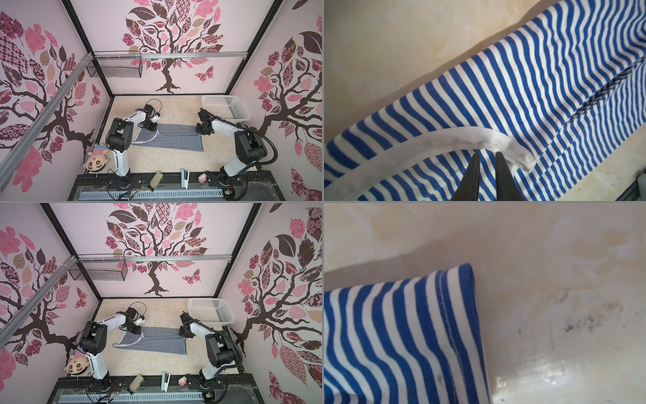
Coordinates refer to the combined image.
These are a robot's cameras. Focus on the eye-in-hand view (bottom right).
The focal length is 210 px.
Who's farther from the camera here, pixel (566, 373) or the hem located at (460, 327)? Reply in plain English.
Measured from the camera, the farther of pixel (566, 373) and the hem located at (460, 327) is pixel (566, 373).
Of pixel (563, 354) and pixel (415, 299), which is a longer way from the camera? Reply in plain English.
Between pixel (563, 354) and pixel (415, 299), the more distant from the lens is pixel (563, 354).
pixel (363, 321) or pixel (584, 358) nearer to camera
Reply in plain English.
Of pixel (363, 321) and pixel (584, 358), the lower depth value goes to pixel (363, 321).
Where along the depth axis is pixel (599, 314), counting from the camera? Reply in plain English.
The estimated depth of pixel (599, 314) from the camera is 10.9 cm.
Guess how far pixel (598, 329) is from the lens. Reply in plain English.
In camera coordinates, pixel (598, 329) has a depth of 11.1 cm.
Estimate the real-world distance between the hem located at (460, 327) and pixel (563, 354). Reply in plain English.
Measured point to point, the hem located at (460, 327) and pixel (563, 354) are 5.5 cm apart.
